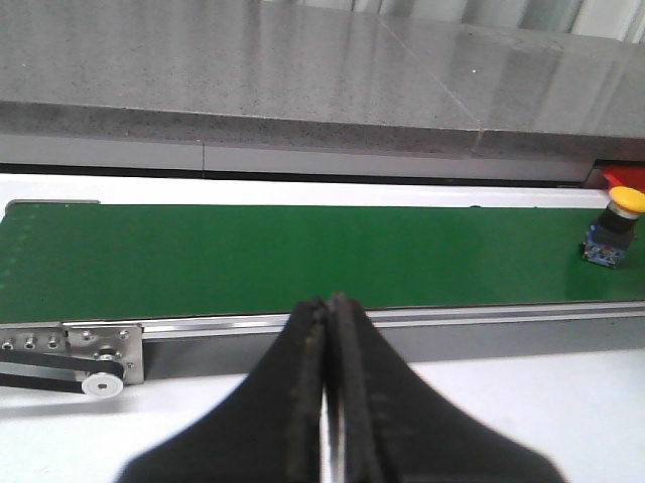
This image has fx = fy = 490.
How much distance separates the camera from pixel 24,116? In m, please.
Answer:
Approx. 0.574 m
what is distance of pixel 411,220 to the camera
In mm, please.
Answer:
Approx. 518 mm
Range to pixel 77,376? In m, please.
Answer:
Approx. 0.361 m
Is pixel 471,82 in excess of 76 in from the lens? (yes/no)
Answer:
No
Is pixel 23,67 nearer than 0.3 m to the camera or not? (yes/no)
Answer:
No
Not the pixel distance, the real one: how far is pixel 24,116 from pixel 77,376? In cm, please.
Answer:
Approx. 35.7 cm
